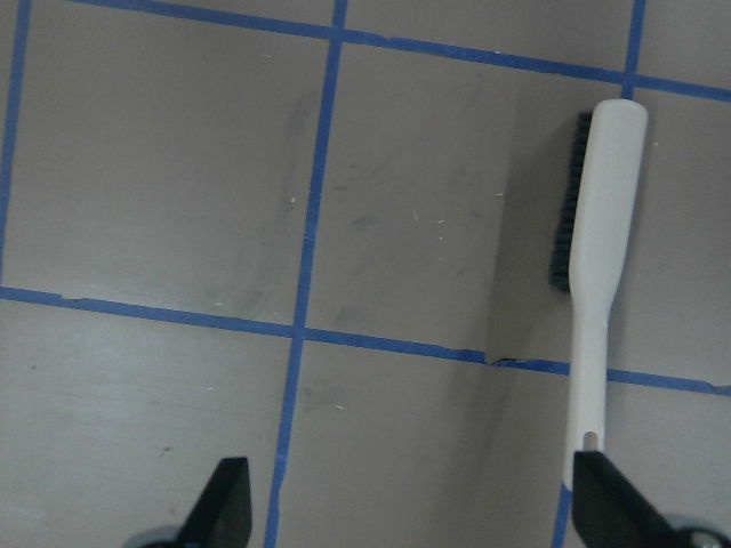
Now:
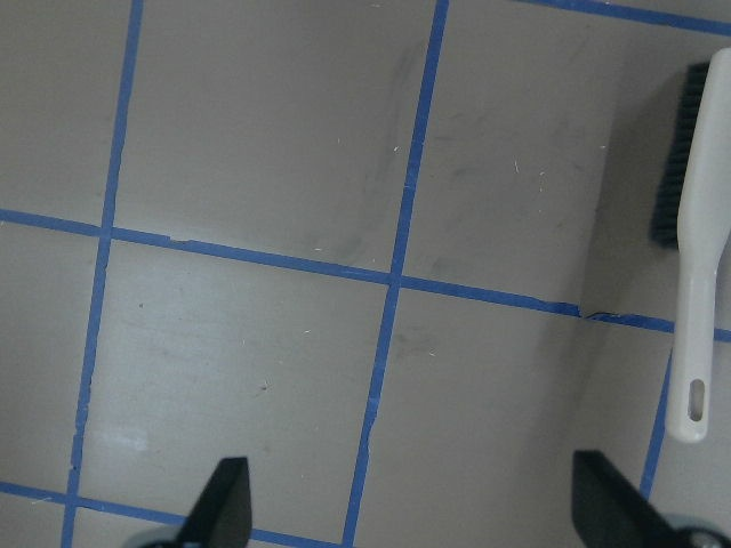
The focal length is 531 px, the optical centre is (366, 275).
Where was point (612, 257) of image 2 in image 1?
[514, 302]
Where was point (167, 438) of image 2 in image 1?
[66, 506]
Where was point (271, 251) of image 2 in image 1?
[169, 307]
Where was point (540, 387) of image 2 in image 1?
[449, 435]
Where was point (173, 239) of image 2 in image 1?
[64, 297]
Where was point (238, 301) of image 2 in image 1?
[136, 360]
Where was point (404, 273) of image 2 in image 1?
[308, 325]
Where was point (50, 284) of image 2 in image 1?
out of view
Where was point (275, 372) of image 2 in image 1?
[178, 432]
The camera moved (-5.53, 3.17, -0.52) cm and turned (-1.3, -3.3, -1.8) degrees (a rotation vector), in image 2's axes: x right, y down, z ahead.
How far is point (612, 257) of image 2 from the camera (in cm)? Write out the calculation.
Match in image 1: (514, 302)
Lens distortion: small
Without the rotation = (514, 302) rotated by (1.3, 3.3, 1.8) degrees = (547, 296)
Disparity in x = 547 - 612 = -65 px
Pixels from centre = 547 - 366 = 181 px
Depth = (focal length * move right - pixels from centre * move ahead) / disparity = (531 * (-5.53) - 181 * (-0.52)) / (-65) = (-2936.43 - (-94.12)) / (-65) = -2842.31 / (-65) = 43.7 cm
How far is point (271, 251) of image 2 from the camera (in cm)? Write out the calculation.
Match in image 1: (169, 307)
Lens distortion: small
Without the rotation = (169, 307) rotated by (1.3, 3.3, 1.8) degrees = (203, 289)
Disparity in x = 203 - 271 = -68 px
Pixels from centre = 203 - 366 = -163 px
Depth = (focal length * move right - pixels from centre * move ahead) / disparity = (531 * (-5.53) - (-163) * (-0.52)) / (-68) = (-2936.43 - 84.76) / (-68) = -3021.19 / (-68) = 44.4 cm
